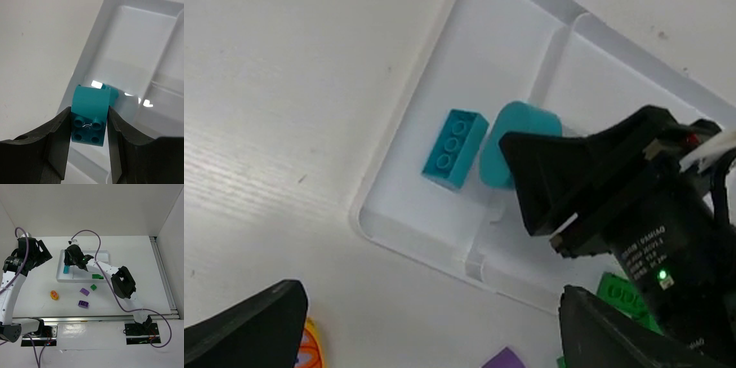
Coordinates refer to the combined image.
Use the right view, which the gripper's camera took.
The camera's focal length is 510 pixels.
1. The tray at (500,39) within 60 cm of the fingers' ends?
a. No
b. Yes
b
